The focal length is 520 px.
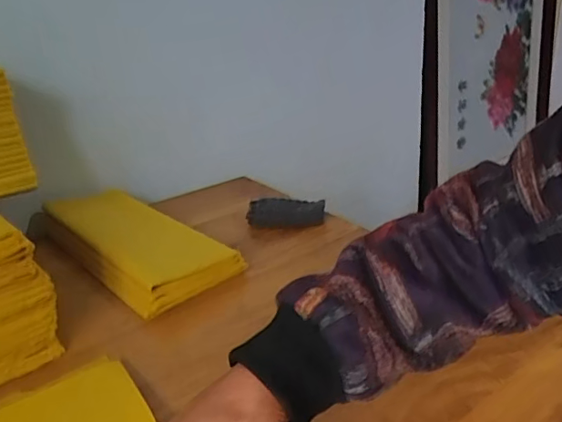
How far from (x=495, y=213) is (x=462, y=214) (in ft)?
0.07

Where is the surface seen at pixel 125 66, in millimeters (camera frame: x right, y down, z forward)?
(-166, -154, 553)

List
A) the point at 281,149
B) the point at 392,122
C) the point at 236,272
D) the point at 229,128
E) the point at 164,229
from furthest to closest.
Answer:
the point at 392,122 > the point at 281,149 > the point at 229,128 > the point at 164,229 > the point at 236,272

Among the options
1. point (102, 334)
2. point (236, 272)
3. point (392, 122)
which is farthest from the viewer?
point (392, 122)

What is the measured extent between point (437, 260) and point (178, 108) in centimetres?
47.9

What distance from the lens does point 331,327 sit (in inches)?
11.47

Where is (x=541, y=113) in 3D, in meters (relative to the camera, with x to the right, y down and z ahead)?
(0.917, -0.343, 1.804)

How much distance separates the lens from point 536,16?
1657 mm

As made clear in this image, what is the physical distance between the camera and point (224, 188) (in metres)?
0.87

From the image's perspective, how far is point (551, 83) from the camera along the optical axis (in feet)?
5.70

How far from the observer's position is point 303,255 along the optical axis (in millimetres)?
649

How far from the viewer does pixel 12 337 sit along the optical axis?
1.520 feet

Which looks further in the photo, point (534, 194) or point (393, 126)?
point (393, 126)

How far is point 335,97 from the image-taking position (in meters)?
1.08

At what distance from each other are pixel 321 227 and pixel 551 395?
14.28 inches

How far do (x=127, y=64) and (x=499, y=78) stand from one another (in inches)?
54.56

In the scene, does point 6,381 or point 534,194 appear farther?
point 6,381

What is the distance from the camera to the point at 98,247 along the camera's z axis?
0.62 metres

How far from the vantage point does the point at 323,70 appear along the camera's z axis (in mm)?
973

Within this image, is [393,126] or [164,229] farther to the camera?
[393,126]

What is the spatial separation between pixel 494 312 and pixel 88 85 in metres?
0.49

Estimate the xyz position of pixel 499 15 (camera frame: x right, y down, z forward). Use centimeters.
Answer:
(64.9, -58.2, 152.4)

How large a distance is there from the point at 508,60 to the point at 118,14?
1.50 meters
